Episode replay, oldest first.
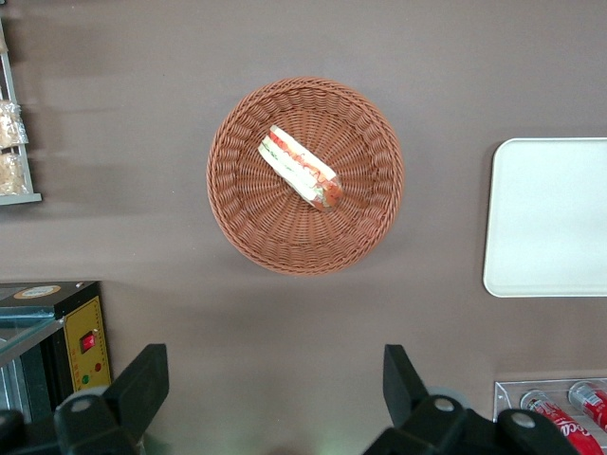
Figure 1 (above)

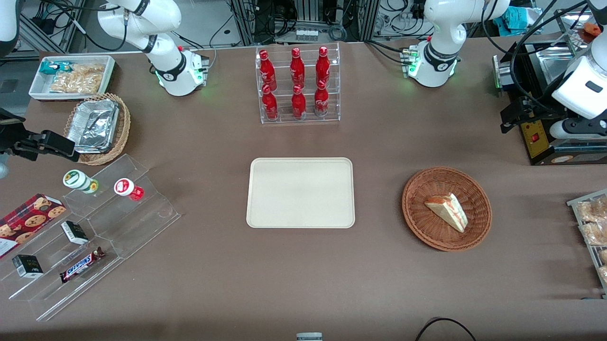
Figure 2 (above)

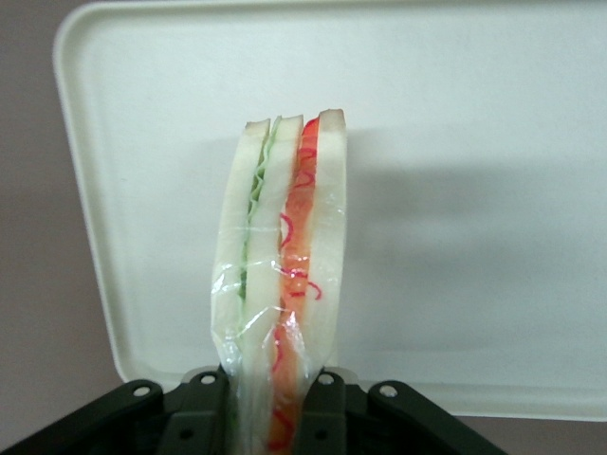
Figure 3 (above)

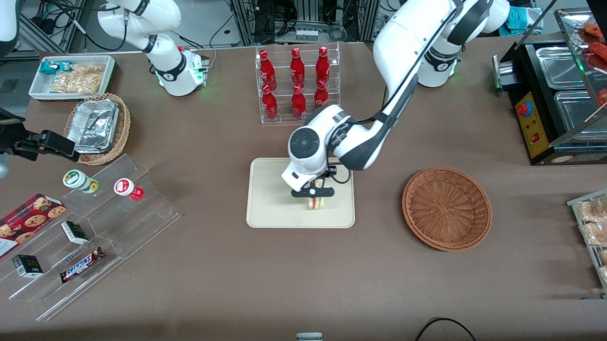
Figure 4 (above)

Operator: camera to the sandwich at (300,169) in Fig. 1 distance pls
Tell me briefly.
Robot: Roughly 0.494 m.
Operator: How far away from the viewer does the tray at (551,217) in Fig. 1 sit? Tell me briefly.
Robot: I'd say 0.609 m.
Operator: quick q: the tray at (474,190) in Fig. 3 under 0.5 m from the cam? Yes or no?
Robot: Yes.
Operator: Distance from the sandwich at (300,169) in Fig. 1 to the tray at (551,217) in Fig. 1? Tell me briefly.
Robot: My estimate is 0.435 m.
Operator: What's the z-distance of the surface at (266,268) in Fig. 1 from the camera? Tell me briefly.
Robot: The camera is 0.629 m from the surface at (266,268) in Fig. 1.
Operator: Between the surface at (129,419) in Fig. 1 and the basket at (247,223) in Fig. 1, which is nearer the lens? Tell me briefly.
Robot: I'd say the surface at (129,419) in Fig. 1.
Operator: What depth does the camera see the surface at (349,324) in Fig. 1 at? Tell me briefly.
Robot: Close to 0.647 m.
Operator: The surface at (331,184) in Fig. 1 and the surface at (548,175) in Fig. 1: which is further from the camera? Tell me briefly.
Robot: My answer is the surface at (548,175) in Fig. 1.
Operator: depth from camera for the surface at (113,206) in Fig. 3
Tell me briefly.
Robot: Depth: 0.245 m.
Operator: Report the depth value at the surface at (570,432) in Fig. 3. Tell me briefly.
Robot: Approximately 0.272 m.
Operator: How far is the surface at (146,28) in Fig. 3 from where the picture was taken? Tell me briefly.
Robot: Around 0.211 m.
